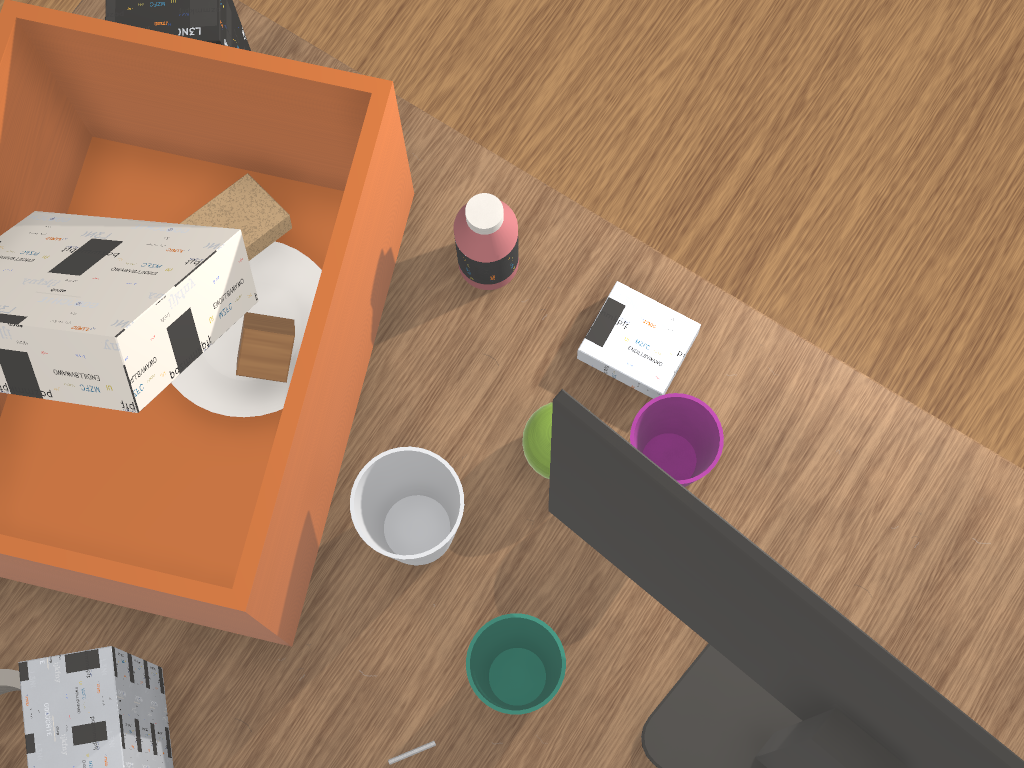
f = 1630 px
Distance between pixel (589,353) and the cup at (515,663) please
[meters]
They're about 0.26 m apart.
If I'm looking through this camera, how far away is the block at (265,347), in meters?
1.31 m.
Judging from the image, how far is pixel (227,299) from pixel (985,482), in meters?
That's roughly 0.63 m.
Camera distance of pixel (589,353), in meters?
It's about 1.34 m away.
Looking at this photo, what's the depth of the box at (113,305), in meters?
1.11 m, roughly.
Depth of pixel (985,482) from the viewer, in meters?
Close to 1.34 m.
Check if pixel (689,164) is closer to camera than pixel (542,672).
no
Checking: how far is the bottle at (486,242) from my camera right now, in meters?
Around 1.30 m.
